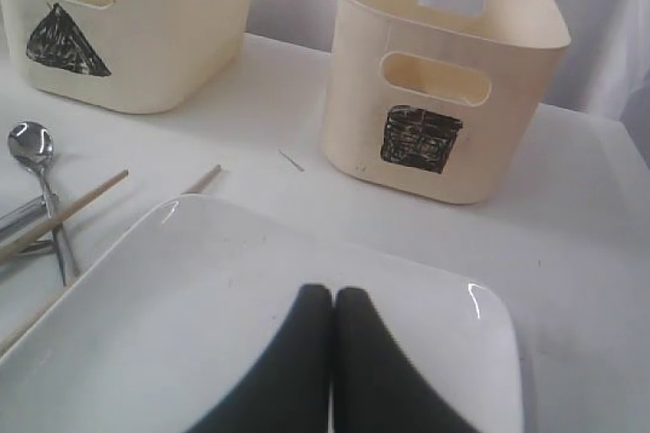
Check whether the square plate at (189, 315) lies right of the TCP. no
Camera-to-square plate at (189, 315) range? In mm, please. 336 millimetres
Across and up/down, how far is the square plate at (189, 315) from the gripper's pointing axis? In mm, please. left 78 millimetres and down 124 millimetres
